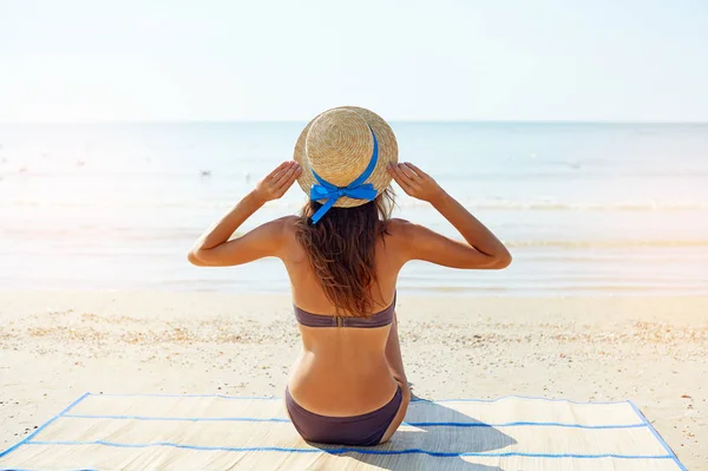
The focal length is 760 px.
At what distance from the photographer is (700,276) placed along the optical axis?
27.2ft

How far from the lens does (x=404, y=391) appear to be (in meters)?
3.11

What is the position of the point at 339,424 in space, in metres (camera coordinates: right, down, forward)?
(-0.06, 0.74, 2.97)

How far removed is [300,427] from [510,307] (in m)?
3.83

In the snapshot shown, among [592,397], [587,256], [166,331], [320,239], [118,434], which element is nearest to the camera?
[320,239]

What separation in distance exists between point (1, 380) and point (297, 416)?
95.0 inches

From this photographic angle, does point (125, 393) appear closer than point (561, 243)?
Yes

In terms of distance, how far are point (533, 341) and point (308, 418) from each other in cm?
280

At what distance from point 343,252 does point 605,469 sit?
1301 millimetres

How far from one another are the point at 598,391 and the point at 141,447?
259 cm

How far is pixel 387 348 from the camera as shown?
3.23 meters

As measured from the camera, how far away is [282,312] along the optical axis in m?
6.34

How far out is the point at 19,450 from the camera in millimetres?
3121

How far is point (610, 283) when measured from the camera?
7.89 m

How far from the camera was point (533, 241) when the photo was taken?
10.6 m

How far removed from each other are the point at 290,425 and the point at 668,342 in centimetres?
318

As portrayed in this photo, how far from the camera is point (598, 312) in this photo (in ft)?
21.1

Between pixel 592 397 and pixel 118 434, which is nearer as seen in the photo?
pixel 118 434

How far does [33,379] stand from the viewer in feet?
14.9

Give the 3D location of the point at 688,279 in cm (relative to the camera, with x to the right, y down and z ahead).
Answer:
(360, 47, 816)

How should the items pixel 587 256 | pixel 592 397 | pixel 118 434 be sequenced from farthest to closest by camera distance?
pixel 587 256 → pixel 592 397 → pixel 118 434

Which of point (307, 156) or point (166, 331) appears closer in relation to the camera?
point (307, 156)

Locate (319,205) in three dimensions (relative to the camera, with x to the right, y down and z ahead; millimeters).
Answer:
(-129, -109, 2805)
